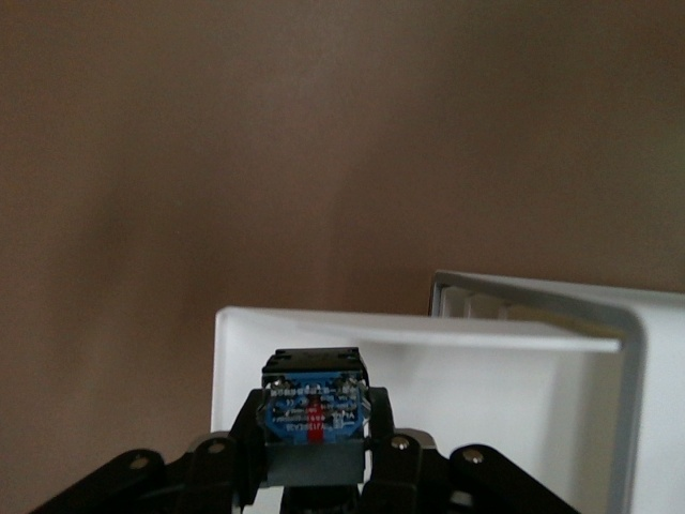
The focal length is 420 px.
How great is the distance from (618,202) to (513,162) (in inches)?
5.36

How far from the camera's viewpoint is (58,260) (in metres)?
0.413

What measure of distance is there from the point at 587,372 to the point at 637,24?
1.442 feet

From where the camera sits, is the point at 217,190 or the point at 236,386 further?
the point at 217,190

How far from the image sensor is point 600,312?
0.190m

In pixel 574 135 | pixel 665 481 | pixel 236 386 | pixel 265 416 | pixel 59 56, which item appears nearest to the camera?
pixel 265 416

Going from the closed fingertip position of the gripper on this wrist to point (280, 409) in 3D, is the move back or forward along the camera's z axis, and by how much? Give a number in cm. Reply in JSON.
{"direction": "back", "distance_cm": 3.0}

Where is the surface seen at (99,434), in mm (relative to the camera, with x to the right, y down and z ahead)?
(-256, 183, 427)

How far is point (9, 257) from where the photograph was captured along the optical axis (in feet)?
1.340

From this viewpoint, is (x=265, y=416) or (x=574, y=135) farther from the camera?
(x=574, y=135)

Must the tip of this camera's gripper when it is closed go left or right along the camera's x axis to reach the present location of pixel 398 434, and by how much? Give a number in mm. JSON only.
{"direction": "right", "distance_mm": 27}

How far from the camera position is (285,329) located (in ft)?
0.741

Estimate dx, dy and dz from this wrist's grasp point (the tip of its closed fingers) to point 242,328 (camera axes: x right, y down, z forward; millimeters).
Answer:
(-45, -22, 62)

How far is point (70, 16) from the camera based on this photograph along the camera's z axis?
0.402m

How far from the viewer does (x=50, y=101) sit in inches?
15.93

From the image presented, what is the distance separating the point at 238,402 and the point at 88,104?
0.354m

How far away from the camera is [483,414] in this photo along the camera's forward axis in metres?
0.241

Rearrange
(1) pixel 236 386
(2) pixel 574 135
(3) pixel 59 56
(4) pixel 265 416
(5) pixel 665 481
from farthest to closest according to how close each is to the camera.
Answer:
1. (2) pixel 574 135
2. (3) pixel 59 56
3. (1) pixel 236 386
4. (5) pixel 665 481
5. (4) pixel 265 416

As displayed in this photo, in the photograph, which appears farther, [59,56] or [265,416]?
[59,56]

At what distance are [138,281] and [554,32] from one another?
0.522m

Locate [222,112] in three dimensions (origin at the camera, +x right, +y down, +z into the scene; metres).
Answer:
(-0.126, -0.149, 0.422)

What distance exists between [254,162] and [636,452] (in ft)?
1.252

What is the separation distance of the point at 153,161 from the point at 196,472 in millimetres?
383

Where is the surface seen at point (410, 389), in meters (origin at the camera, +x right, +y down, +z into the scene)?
(0.038, 0.075, 0.237)

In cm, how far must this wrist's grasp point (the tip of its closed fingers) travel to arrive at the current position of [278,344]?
7.1

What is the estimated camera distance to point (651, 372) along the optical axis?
164mm

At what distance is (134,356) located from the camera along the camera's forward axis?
0.426 m
